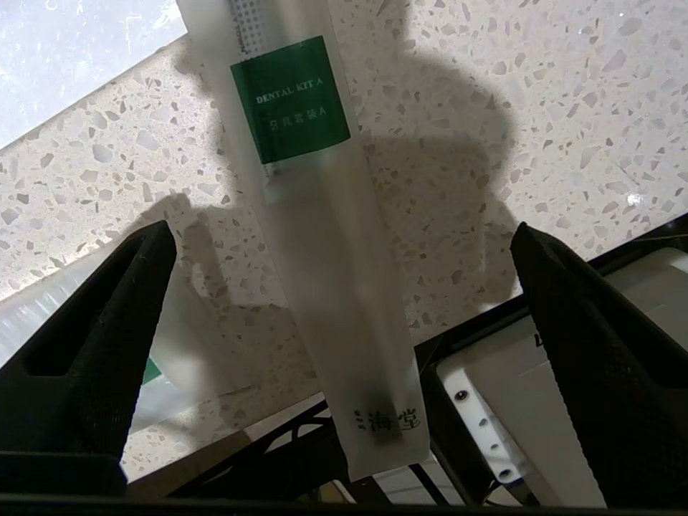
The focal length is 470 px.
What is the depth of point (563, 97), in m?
0.141
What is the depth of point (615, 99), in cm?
14.2
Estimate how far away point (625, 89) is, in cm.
14.1
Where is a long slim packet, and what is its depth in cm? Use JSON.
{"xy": [316, 236], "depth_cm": 14.5}
